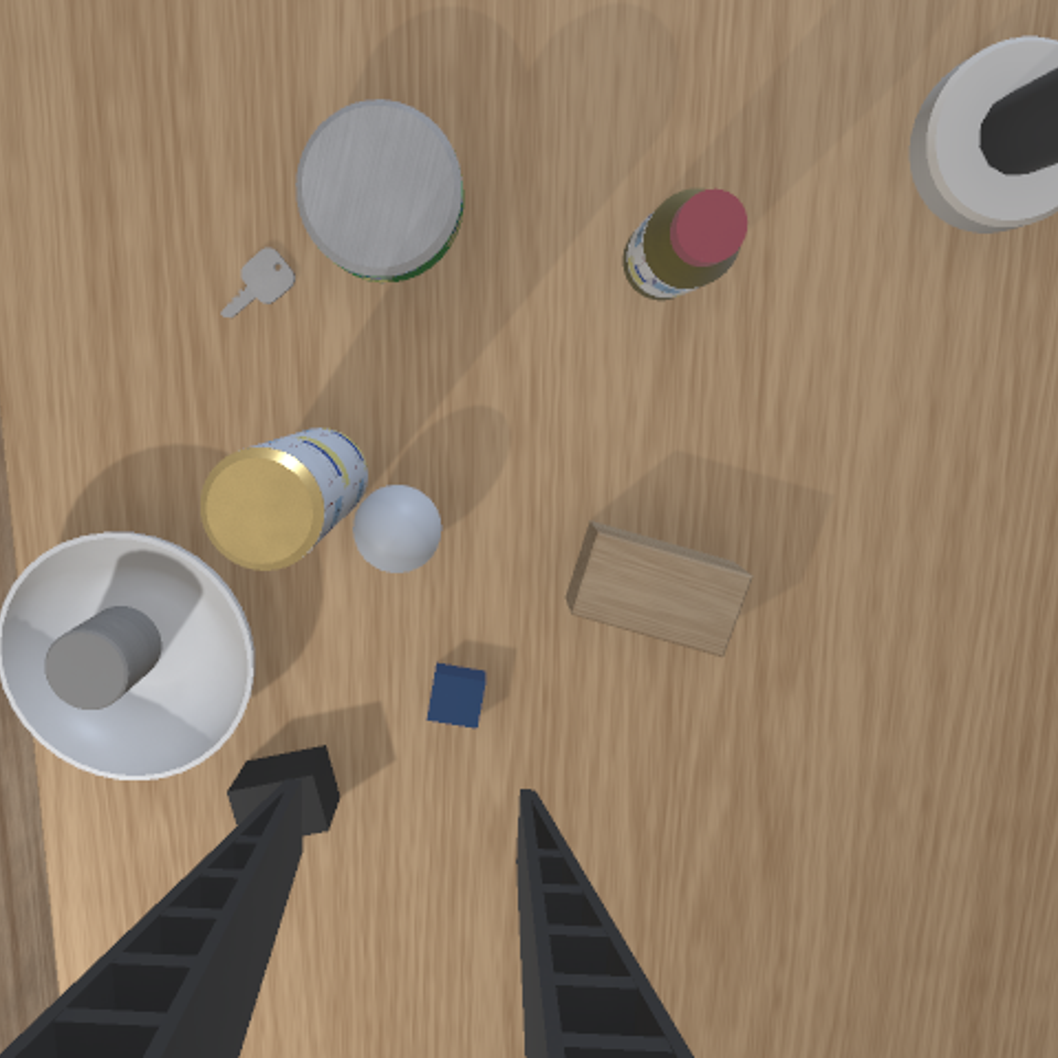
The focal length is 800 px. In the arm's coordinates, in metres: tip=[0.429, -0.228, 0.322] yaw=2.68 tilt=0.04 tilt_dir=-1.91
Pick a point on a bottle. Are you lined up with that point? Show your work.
Bottle: pixel (686, 243)
Going straight down, the gripper lands at: (464, 508)
Error right in the picture ≈ 0.093 m
Error up in the picture ≈ 0.134 m
Picture right, in the arm's axes = (cos(yaw), sin(yaw)) = (cos(2.68), sin(2.68)) = (-0.895, 0.445)
Picture up, in the arm's axes = (-sin(yaw), cos(yaw)) = (-0.445, -0.895)
Move = error right × picture right + error up × picture up = 0.093 × (-0.895, 0.445) + 0.134 × (-0.445, -0.895) = (-0.143, -0.079) m
New position = tip + move = (0.429, -0.228) + (-0.143, -0.079) = (0.286, -0.307) m
Length of the move = √((-0.143)² + (-0.079)²) = 0.163 m
Lined up (within 0.02 m)? 0.163 ≥ 0.02, so no
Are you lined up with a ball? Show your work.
Ball: pixel (397, 530)
Going straight down, the gripper lands at: (464, 508)
Error right in the picture ≈ -0.034 m
Error up in the picture ≈ -0.005 m
Picture right, in the arm's axes = (cos(yaw), sin(yaw)) = (cos(2.68), sin(2.68)) = (-0.895, 0.445)
Picture up, in the arm's axes = (-sin(yaw), cos(yaw)) = (-0.445, -0.895)
Move = error right × picture right + error up × picture up = -0.034 × (-0.895, 0.445) + (-0.005) × (-0.445, -0.895) = (0.033, -0.011) m
New position = tip + move = (0.429, -0.228) + (0.033, -0.011) = (0.462, -0.239) m
Length of the move = √(0.033² + (-0.011)²) = 0.035 m
Lined up (within 0.02 m)? 0.035 ≥ 0.02, so no
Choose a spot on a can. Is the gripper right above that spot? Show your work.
Can: pixel (283, 497)
Going straight down, the gripper lands at: (464, 508)
Error right in the picture ≈ -0.073 m
Error up in the picture ≈ 0.024 m
Picture right, in the arm's axes = (cos(yaw), sin(yaw)) = (cos(2.68), sin(2.68)) = (-0.895, 0.445)
Picture up, in the arm's axes = (-sin(yaw), cos(yaw)) = (-0.445, -0.895)
Move = error right × picture right + error up × picture up = -0.073 × (-0.895, 0.445) + 0.024 × (-0.445, -0.895) = (0.055, -0.054) m
New position = tip + move = (0.429, -0.228) + (0.055, -0.054) = (0.484, -0.282) m
Length of the move = √(0.055² + (-0.054)²) = 0.077 m
Lined up (within 0.02 m)? 0.077 ≥ 0.02, so no
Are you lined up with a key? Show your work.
Key: pixel (261, 281)
Going straight down, the gripper lands at: (464, 508)
Error right in the picture ≈ -0.117 m
Error up in the picture ≈ 0.124 m
Picture right, in the arm's axes = (cos(yaw), sin(yaw)) = (cos(2.68), sin(2.68)) = (-0.895, 0.445)
Picture up, in the arm's axes = (-sin(yaw), cos(yaw)) = (-0.445, -0.895)
Move = error right × picture right + error up × picture up = -0.117 × (-0.895, 0.445) + 0.124 × (-0.445, -0.895) = (0.050, -0.163) m
New position = tip + move = (0.429, -0.228) + (0.050, -0.163) = (0.479, -0.391) m
Length of the move = √(0.050² + (-0.163)²) = 0.170 m
Lined up (within 0.02 m)? 0.170 ≥ 0.02, so no
